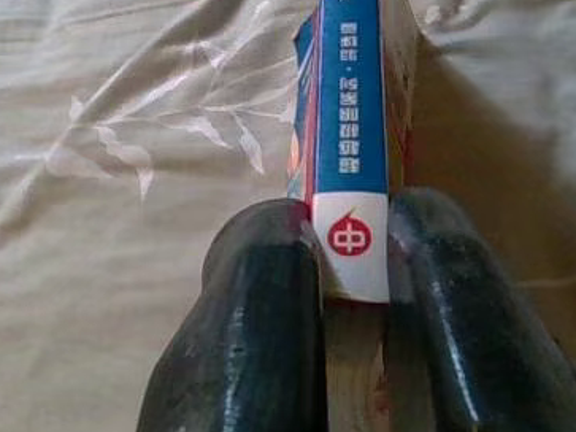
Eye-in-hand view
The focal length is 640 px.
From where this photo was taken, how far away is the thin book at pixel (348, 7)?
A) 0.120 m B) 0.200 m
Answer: A)
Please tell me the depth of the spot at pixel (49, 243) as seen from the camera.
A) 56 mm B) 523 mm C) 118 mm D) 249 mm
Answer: D)
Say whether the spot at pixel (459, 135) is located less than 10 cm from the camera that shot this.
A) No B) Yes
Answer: A)
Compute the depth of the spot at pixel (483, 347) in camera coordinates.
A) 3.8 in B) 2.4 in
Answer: B)
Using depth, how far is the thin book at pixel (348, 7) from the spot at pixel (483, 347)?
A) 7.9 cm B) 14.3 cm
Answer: A)
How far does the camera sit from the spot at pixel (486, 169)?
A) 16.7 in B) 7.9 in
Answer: B)
